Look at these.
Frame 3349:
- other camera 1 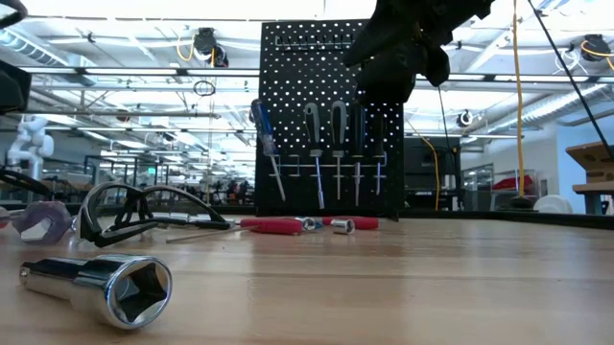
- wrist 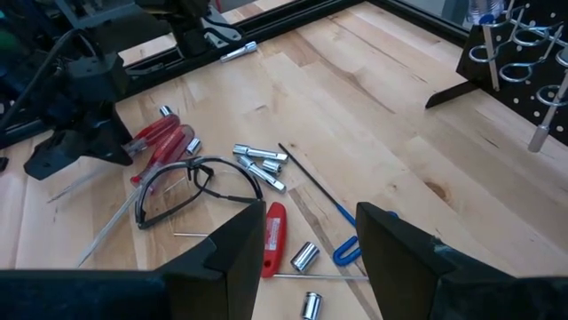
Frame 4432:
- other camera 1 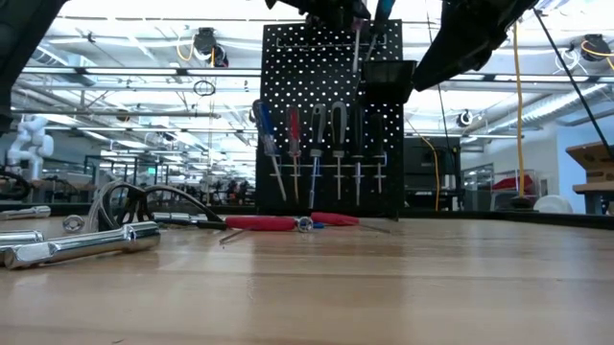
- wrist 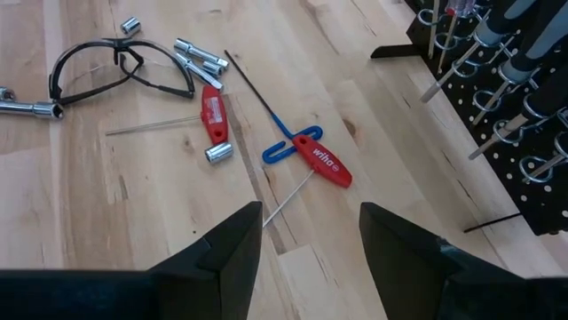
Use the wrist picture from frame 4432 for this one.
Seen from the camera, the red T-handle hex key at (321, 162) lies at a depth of 30 centimetres.
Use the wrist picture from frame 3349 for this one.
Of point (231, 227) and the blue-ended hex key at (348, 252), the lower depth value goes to point (231, 227).
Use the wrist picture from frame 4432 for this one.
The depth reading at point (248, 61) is 37 centimetres.
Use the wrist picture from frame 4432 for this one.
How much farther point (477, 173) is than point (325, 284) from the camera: 8 centimetres.
